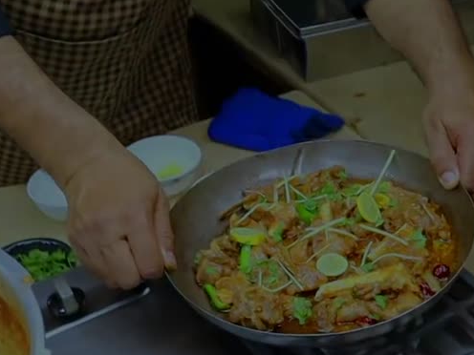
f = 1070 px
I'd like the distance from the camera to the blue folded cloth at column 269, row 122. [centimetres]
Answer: Its depth is about 136.9 centimetres.
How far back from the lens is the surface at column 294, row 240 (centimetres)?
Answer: About 106.9 centimetres.
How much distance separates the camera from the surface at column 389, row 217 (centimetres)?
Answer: Approximately 108.3 centimetres.
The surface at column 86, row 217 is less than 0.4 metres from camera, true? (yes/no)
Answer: no
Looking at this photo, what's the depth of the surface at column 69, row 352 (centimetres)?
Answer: Its depth is about 98.0 centimetres.
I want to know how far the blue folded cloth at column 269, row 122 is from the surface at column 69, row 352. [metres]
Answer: That's roughly 0.485 metres.
